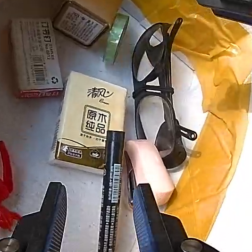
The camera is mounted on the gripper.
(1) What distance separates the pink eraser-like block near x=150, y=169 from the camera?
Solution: 23.4 centimetres
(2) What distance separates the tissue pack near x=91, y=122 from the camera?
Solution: 22.3 centimetres
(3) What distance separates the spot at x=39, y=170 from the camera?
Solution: 21.5 centimetres
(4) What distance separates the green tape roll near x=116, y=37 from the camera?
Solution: 24.0 centimetres
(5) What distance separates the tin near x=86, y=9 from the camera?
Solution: 22.5 centimetres
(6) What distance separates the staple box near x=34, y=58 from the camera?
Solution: 22.1 centimetres
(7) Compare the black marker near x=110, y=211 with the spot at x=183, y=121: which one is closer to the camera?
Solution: The black marker near x=110, y=211
